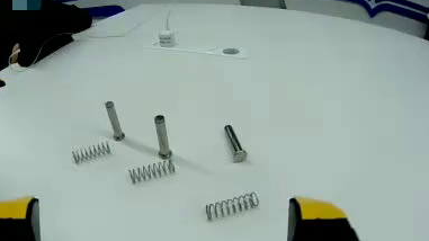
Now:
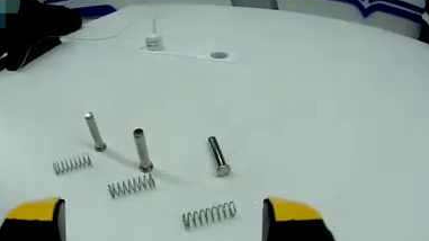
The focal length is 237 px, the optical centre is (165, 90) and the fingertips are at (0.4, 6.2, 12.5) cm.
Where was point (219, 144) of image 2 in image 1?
[235, 132]
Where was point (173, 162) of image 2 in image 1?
[191, 149]
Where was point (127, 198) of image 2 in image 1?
[148, 184]
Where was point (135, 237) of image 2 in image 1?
[157, 222]
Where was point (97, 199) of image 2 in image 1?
[117, 185]
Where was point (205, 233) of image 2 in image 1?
[227, 223]
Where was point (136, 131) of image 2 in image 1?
[157, 117]
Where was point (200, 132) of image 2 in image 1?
[216, 121]
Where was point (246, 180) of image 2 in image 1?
[262, 168]
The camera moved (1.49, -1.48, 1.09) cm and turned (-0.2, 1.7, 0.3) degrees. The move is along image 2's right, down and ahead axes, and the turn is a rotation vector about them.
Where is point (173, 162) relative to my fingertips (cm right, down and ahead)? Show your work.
In image 1: (191, 149)
Lens distortion: too large to triangulate
Depth by eye: about 27.9 cm
Right of the camera: about 1.1 cm
Down from the camera: about 8.8 cm
Offset = (right, down, depth) - fingertips = (1.1, 8.8, 27.9) - (0.4, 6.2, 12.5) = (0.7, 2.6, 15.4) cm
Between the fingers? no
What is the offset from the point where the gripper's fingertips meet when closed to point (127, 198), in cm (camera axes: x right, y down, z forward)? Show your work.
In image 1: (148, 184)
Lens distortion: too large to triangulate
Depth by eye: about 23.9 cm
Right of the camera: about -4.1 cm
Down from the camera: about 11.9 cm
Offset = (right, down, depth) - fingertips = (-4.1, 11.9, 23.9) - (0.4, 6.2, 12.5) = (-4.5, 5.7, 11.4) cm
Between the fingers? no
